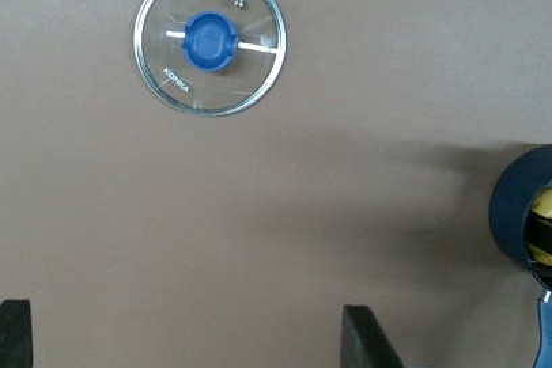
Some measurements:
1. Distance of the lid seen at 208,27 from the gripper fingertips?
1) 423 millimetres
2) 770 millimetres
1
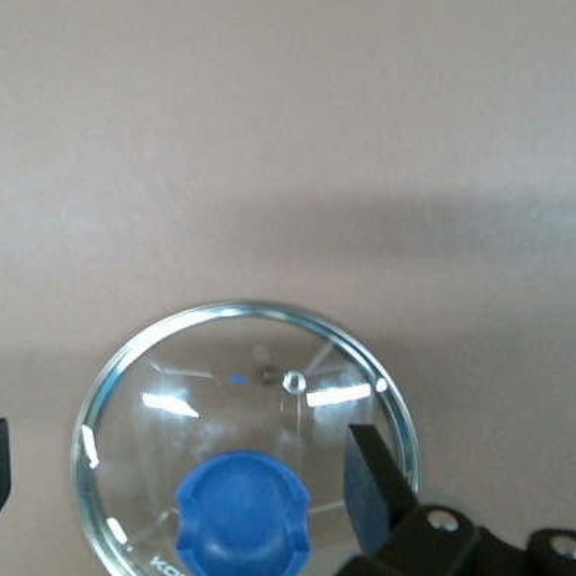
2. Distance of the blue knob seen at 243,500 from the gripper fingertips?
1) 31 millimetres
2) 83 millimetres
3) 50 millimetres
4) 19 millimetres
2
